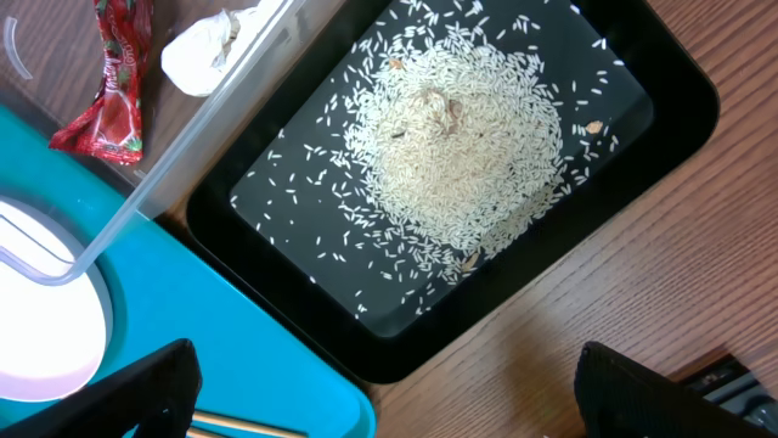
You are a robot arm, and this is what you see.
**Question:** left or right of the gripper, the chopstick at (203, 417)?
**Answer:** Relative to the end effector, the chopstick at (203, 417) falls on the left.

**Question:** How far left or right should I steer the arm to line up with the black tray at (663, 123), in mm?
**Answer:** The left/right gap between the gripper fingers and the black tray at (663, 123) measures 169mm right.

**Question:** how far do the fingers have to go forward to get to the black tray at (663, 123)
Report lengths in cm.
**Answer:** In the gripper's forward direction, the gap from the tips to the black tray at (663, 123) measures 17.1cm.

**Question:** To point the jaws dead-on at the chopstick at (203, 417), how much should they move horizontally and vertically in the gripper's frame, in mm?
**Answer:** The alignment correction needed for the chopstick at (203, 417) in the gripper's own frame is 163mm left and 235mm down.

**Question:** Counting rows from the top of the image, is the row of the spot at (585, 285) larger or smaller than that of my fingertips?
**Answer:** The row number is smaller for the spot at (585, 285).

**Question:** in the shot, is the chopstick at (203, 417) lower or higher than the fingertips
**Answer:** The chopstick at (203, 417) is lower in the shot.

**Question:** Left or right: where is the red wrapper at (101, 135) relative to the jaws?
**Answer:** For alignment with the red wrapper at (101, 135), the direction of travel is left.

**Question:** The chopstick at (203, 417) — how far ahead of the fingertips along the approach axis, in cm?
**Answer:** The remaining forward travel before the fingers are even with the chopstick at (203, 417) is 16.9cm.

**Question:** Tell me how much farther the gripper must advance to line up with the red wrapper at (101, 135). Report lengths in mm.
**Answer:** Along where the gripper points, the separation between its tips and the red wrapper at (101, 135) is 191mm.

